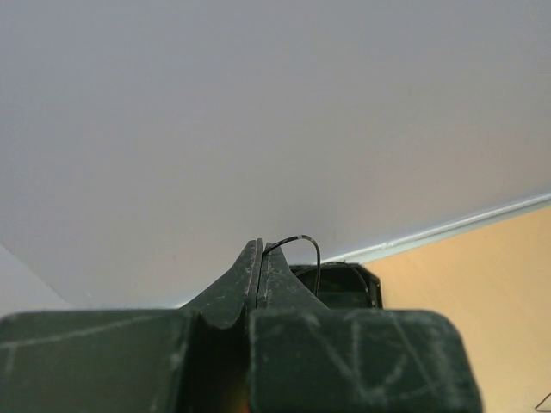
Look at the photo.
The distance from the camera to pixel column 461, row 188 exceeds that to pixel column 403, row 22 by 23.3 cm.
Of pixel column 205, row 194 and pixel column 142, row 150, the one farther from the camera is pixel column 205, row 194.
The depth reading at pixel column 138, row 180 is 48.8 cm.
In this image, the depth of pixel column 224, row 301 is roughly 8.3 cm.
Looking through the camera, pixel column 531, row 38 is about 48.5 cm away.
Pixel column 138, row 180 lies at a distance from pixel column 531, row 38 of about 60.7 cm.
